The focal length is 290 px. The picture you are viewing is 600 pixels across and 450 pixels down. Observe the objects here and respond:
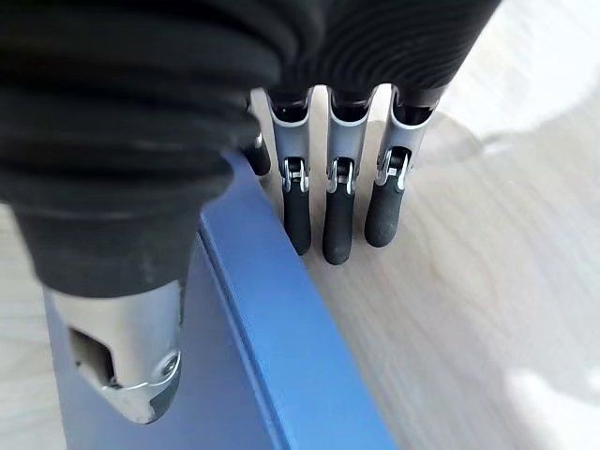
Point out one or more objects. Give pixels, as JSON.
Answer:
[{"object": "wooden cabinet shelf", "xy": [468, 281]}, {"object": "blue folder", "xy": [272, 327]}]

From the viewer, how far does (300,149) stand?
0.135 meters

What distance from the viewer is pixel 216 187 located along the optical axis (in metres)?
0.063

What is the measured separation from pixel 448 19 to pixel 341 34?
0.023 meters

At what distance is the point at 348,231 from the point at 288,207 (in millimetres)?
33

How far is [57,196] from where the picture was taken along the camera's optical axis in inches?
1.90

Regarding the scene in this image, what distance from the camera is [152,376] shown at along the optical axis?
8.0 cm

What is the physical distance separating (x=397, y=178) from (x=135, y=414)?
130 mm

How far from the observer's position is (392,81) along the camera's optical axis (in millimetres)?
82

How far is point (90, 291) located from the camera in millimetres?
60

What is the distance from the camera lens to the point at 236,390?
0.082m

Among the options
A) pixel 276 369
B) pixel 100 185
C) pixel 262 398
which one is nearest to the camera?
pixel 100 185

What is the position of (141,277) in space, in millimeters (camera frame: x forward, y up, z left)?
(62, -8, 30)

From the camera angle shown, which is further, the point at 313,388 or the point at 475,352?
the point at 475,352

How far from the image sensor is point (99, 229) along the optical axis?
5.4 cm

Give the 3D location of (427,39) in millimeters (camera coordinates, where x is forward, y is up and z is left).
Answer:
(68, 45, -33)

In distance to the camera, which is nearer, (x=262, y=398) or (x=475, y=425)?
(x=262, y=398)

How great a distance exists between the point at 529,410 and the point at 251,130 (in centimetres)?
16.0
